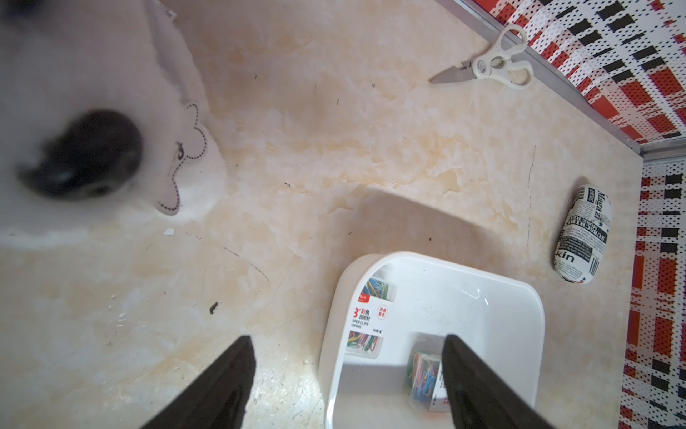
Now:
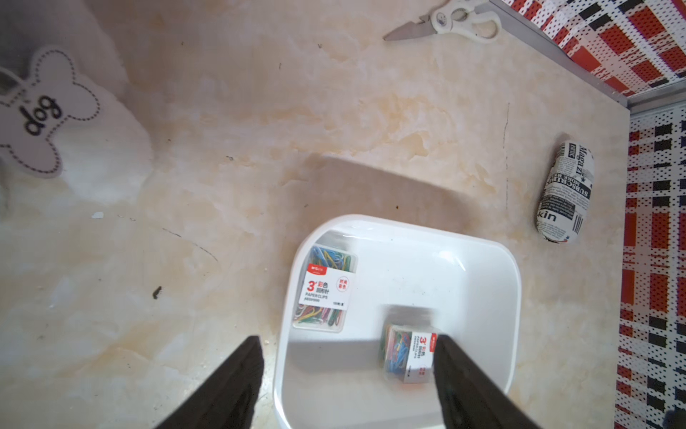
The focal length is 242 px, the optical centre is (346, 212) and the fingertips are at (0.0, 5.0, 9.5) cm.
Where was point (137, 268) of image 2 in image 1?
[198, 284]
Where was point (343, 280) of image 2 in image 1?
[383, 308]
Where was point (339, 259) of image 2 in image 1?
[378, 287]
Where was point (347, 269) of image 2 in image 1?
[385, 297]
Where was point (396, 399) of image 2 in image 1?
[421, 426]
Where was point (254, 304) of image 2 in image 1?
[297, 324]
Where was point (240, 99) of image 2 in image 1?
[301, 131]
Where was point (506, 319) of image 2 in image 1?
[527, 355]
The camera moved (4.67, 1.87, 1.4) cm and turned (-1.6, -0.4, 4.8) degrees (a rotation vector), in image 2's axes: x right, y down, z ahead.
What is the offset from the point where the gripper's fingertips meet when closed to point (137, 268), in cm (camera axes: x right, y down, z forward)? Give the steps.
Same point in image 1: (198, 284)
Lens distortion: small
With the camera's turn undone = (198, 284) rotated by (1.6, 0.4, -4.8) degrees = (208, 288)
Parallax in x = 208 − 137 = 71 px
Pixels from centre = 208 − 346 = -138 px
Depth = (focal length × move right − pixels from centre × move ahead) / parallax = (242 × 4.67 − (-138) × 1.4) / 71 = (1130.14 − (-193.2)) / 71 = 1323.34 / 71 = 18.6 cm
Right of the camera ≈ -16.1 cm
Down from the camera ≈ 4.1 cm
Offset = (right, down, depth) − fingertips = (-16.1, 4.1, 18.6) − (0.0, 5.0, 9.5) = (-16.1, -0.9, 9.1) cm
Between the fingers? no
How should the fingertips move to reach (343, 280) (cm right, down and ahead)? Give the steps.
Same point in image 1: (383, 308)
Lens distortion: small
With the camera's turn undone = (383, 308) rotated by (1.6, 0.4, -4.8) degrees = (392, 297)
Parallax in x = 392 − 343 = 49 px
Pixels from centre = 392 − 346 = 46 px
Depth = (focal length × move right − pixels from centre × move ahead) / parallax = (242 × 4.67 − 46 × 1.4) / 49 = (1130.14 − 64.4) / 49 = 1065.74 / 49 = 21.7 cm
Right of the camera ≈ -0.2 cm
Down from the camera ≈ 5.8 cm
Offset = (right, down, depth) − fingertips = (-0.2, 5.8, 21.7) − (0.0, 5.0, 9.5) = (-0.2, 0.8, 12.2) cm
Between the fingers? no
